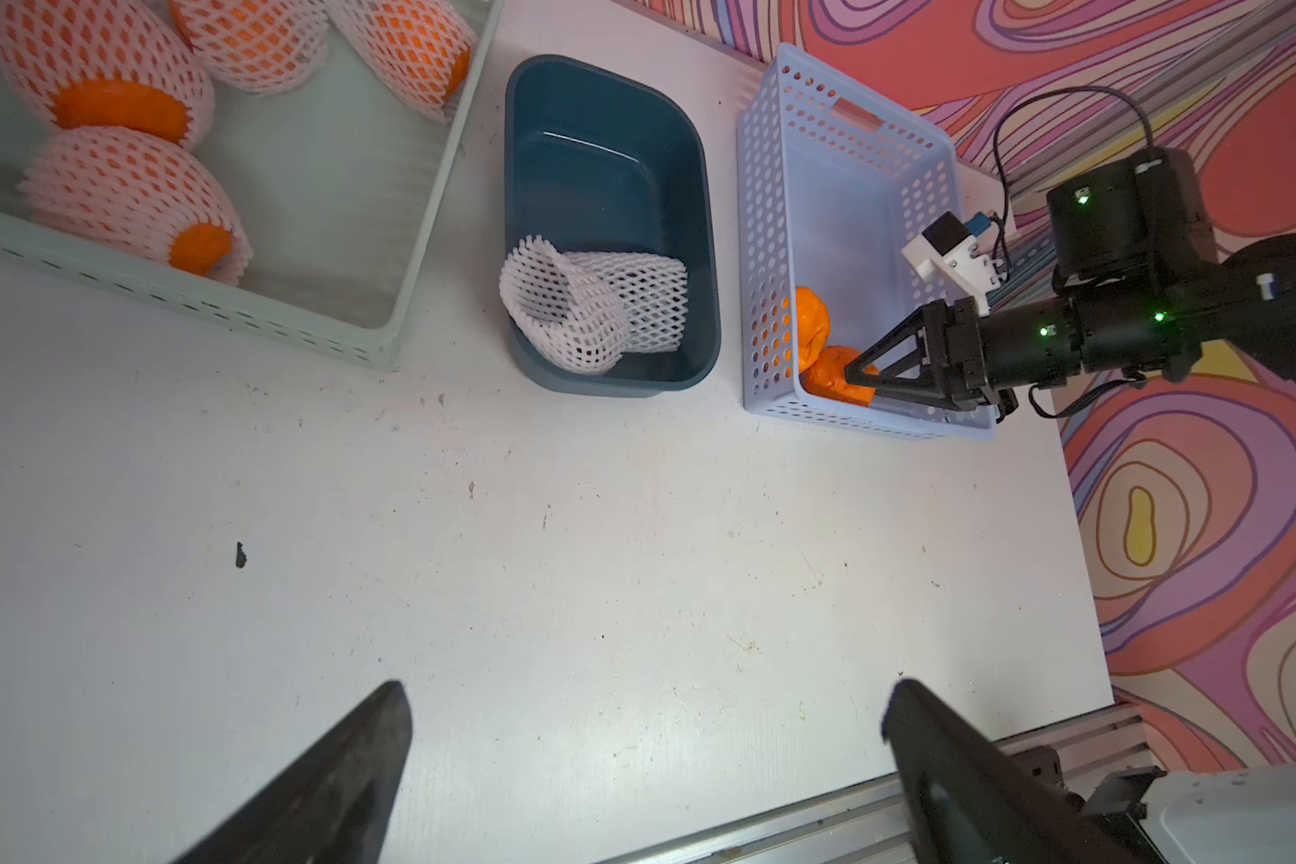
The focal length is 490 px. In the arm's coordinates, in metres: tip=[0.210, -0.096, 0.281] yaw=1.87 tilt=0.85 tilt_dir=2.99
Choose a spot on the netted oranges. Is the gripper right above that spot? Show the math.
Netted oranges: pixel (116, 198)
Spot straight below the gripper: (470, 617)
Offset right in the picture ≈ -0.184 m
Offset up in the picture ≈ 0.184 m
Picture right, in the arm's axes = (cos(yaw), sin(yaw)) = (cos(1.87), sin(1.87)) = (-0.295, 0.956)
Picture up, in the arm's axes = (-sin(yaw), cos(yaw)) = (-0.956, -0.295)
Move = offset right · picture right + offset up · picture up = -0.184 · (-0.295, 0.956) + 0.184 · (-0.956, -0.295) = (-0.122, -0.230) m
Target = tip + move = (0.210, -0.096) + (-0.122, -0.230) = (0.088, -0.326) m
Distance to move = √((-0.122)² + (-0.230)²) = 0.260 m
Lined up (within 0.02 m)? 0.260 ≥ 0.02, so no
